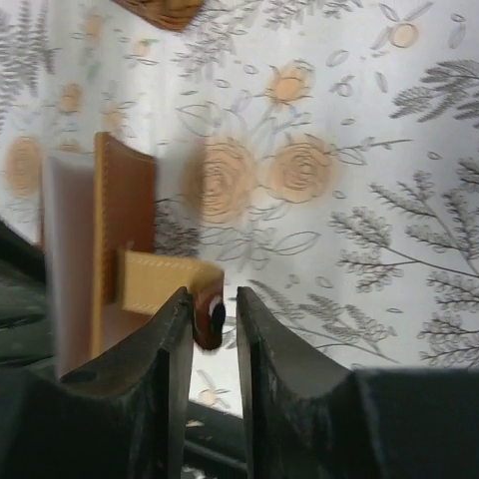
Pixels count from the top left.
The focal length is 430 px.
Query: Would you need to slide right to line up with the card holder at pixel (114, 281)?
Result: no
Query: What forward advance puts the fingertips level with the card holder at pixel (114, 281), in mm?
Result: 14 mm
